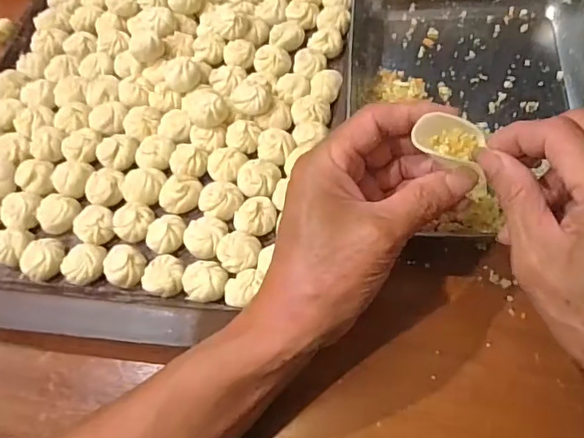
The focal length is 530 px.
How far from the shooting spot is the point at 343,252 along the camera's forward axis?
25.8 centimetres

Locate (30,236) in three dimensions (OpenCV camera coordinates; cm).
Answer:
(-18.1, 1.1, 40.7)

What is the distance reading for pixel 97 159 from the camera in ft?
1.397

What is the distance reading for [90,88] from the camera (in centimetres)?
45.4

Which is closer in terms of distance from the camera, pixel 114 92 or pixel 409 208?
pixel 409 208

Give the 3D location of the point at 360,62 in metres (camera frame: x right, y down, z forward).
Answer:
(0.055, -0.126, 0.416)

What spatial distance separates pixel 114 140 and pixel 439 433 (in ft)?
1.009

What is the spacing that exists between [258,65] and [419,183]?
220 millimetres

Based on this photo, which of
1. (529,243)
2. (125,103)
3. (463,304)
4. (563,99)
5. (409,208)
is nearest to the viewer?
(529,243)

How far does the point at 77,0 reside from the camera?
512 millimetres

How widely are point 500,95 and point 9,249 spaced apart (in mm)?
378

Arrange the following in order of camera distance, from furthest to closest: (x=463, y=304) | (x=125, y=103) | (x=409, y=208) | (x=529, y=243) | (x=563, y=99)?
1. (x=125, y=103)
2. (x=563, y=99)
3. (x=463, y=304)
4. (x=409, y=208)
5. (x=529, y=243)

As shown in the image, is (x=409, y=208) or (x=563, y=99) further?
(x=563, y=99)

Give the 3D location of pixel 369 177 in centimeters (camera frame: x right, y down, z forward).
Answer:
(4.6, -2.5, 30.6)

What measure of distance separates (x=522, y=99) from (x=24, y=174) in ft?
1.267

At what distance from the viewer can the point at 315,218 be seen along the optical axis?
0.265m

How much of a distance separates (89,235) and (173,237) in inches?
2.39

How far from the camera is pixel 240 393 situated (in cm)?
27.9

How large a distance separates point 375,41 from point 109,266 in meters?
0.273

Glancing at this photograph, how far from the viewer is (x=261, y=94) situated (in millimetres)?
402

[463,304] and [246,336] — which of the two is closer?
[246,336]

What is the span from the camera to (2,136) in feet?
1.452

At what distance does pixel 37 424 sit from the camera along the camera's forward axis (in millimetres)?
377
